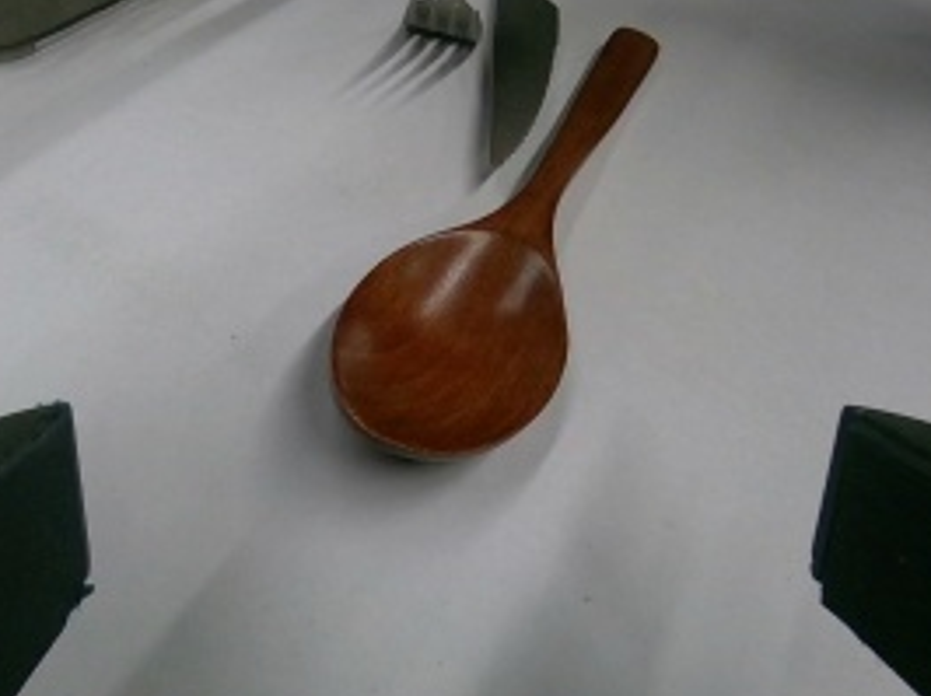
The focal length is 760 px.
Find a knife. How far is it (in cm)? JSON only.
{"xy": [523, 43], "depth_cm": 22.7}
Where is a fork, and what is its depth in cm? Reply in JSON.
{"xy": [439, 15], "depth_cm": 23.0}
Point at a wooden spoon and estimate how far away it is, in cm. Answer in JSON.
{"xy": [449, 323], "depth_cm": 13.8}
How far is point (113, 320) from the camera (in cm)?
14.8
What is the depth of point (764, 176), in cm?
21.3
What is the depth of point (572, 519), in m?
0.14
